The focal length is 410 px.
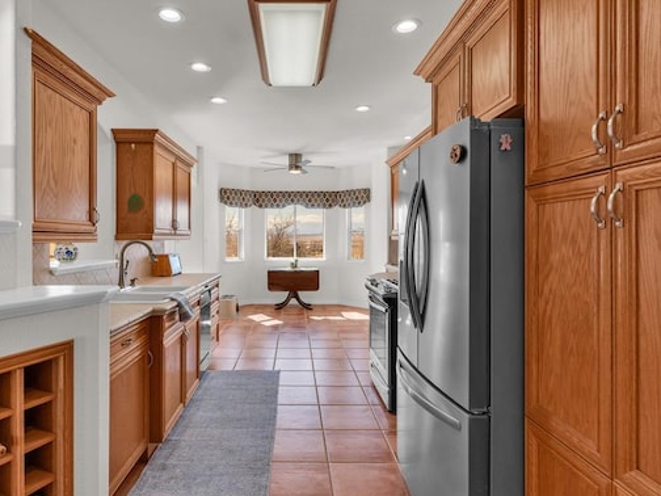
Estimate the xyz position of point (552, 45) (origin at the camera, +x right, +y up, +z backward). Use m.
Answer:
(0.68, 0.63, -1.31)

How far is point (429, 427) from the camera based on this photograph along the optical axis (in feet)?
5.88

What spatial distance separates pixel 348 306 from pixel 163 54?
219 inches

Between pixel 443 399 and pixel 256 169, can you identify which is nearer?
pixel 443 399

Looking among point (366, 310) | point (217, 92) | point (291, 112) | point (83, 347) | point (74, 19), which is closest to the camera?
point (83, 347)

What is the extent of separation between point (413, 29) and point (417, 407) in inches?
87.0

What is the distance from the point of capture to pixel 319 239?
7.79 meters

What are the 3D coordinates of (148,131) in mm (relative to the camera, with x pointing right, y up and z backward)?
(-1492, 952, -3217)

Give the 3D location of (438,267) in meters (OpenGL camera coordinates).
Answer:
(0.42, -0.07, -1.66)

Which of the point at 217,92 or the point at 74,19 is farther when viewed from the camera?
the point at 217,92

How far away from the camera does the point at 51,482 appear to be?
1418mm

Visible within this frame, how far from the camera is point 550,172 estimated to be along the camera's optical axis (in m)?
1.32

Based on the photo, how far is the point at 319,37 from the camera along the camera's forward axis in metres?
2.62

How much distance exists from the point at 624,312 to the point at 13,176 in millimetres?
2095

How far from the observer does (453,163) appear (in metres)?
1.56

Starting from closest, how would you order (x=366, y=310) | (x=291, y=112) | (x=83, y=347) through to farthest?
(x=83, y=347) → (x=291, y=112) → (x=366, y=310)

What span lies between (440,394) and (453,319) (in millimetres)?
329

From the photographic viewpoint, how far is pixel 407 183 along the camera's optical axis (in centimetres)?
208

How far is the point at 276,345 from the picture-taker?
4.88m

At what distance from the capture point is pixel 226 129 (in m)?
4.85

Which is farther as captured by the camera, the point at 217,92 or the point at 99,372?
the point at 217,92

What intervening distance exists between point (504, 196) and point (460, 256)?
254mm

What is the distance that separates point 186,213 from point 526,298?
12.3 ft
